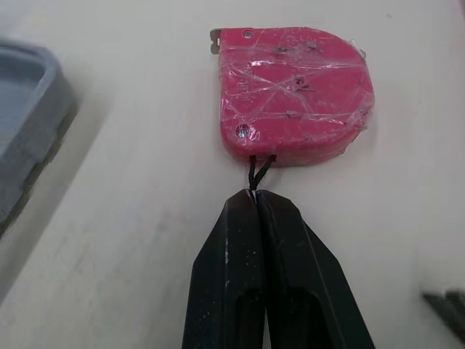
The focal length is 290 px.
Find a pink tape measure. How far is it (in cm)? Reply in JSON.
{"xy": [298, 94], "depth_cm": 10.3}
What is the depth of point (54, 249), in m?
0.099
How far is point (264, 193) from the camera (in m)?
0.096
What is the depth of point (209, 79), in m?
0.130
